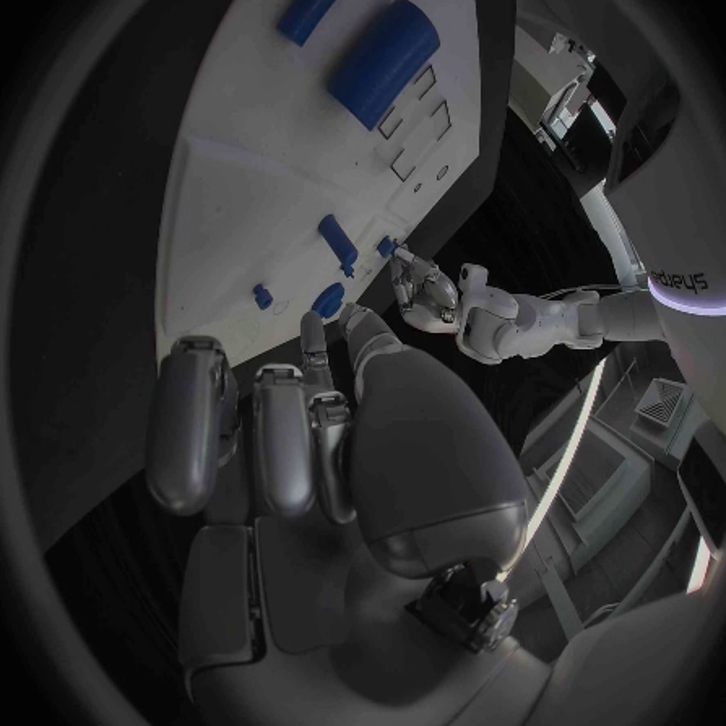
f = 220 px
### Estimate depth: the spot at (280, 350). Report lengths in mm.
353 mm

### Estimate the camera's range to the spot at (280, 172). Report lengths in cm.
10.2 cm

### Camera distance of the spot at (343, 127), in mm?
113 mm

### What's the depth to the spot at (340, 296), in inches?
12.8 in

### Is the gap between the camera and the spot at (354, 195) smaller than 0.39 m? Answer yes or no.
yes

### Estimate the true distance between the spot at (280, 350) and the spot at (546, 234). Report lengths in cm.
161.3 cm

